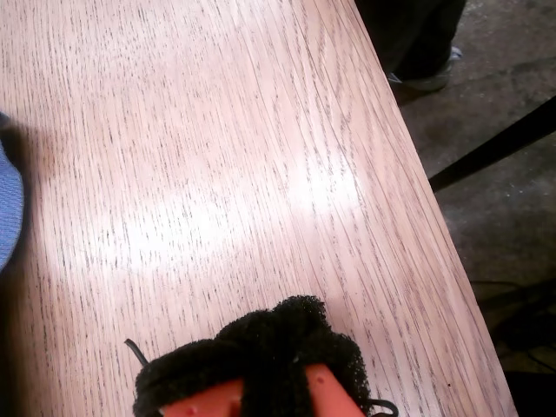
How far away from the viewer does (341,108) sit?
9.9 centimetres

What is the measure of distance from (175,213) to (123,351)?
0.046m

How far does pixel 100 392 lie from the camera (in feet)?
0.300

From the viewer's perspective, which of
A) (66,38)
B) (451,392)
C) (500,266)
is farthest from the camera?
(500,266)

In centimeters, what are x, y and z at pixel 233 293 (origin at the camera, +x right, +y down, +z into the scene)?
(-0.6, 2.7, 9.2)

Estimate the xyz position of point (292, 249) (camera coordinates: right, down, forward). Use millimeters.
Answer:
(12, 13, 93)

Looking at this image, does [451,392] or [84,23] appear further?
[84,23]

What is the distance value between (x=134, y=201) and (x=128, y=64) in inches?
2.05

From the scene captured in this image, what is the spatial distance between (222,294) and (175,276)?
0.016 metres

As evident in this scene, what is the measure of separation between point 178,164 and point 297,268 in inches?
2.08

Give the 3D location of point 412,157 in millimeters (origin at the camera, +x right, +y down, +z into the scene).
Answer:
(51, -16, 95)

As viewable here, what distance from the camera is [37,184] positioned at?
0.104m

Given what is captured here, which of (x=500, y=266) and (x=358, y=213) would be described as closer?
(x=358, y=213)

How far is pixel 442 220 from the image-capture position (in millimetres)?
91

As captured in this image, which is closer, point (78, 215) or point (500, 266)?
point (78, 215)

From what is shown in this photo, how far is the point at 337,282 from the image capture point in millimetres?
90

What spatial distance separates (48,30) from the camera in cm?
11.5

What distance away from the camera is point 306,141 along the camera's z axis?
0.323ft

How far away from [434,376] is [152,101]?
0.125 meters

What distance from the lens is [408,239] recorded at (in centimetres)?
9.1

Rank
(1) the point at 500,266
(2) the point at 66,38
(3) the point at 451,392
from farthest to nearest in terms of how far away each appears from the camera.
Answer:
(1) the point at 500,266 > (2) the point at 66,38 > (3) the point at 451,392

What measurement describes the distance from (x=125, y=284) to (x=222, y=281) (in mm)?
32

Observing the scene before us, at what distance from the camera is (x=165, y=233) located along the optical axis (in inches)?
3.83
